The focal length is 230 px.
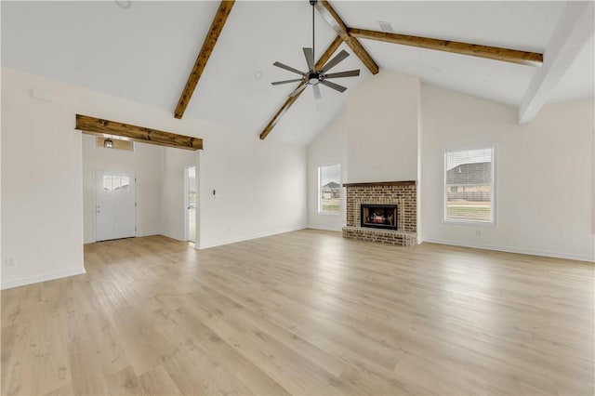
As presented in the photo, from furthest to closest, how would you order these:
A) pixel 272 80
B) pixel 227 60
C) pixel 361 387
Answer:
pixel 272 80 → pixel 227 60 → pixel 361 387

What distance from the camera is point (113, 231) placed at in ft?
21.4

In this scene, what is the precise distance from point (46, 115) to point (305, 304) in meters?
4.62

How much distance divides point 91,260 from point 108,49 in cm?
375

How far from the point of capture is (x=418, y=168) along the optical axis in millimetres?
5723

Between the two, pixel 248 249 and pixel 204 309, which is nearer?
pixel 204 309

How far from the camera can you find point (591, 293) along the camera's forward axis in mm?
2828

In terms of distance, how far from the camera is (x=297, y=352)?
6.07 feet

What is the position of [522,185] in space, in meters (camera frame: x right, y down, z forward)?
(4.62, -0.26, 4.71)

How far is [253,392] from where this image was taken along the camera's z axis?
1.47m

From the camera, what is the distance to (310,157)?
843 cm

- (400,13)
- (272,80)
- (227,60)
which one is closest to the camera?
(400,13)

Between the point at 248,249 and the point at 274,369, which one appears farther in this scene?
the point at 248,249

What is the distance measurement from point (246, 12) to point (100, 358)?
4766 millimetres

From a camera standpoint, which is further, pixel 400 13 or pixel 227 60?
pixel 227 60

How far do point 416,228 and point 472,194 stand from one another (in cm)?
144

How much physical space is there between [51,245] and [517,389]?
5525 millimetres

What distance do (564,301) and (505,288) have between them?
51cm

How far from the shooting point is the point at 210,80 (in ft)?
15.0

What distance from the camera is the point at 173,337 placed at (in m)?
2.04

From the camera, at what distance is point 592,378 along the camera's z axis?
1.56m

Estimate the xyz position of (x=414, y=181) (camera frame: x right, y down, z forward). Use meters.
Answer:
(2.85, -0.40, 5.61)

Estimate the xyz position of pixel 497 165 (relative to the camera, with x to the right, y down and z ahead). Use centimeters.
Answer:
(433, -71, 497)
